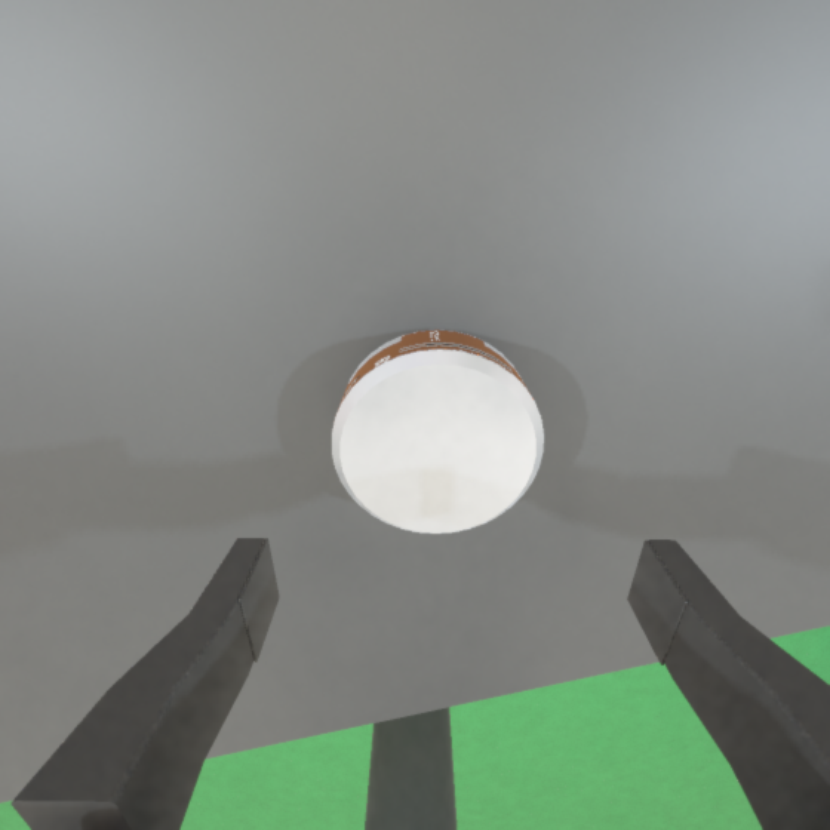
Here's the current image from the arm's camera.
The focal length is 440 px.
1. Which ways, and how much each, should the gripper shift so its fingertips land on the can? I need it in millimeters. Leave out the unit. Positive means right and up and forward.
-3, 13, 56
2. Find the depth of the spot at pixel (436,476). I need it in millimeters. Leave out the unit.
178
3. Where does the spot at pixel (301,669) sit, left or right, with respect to the gripper?
left
4. Compared with the jaws, is the spot at pixel (103,307) on the left or the right?
left
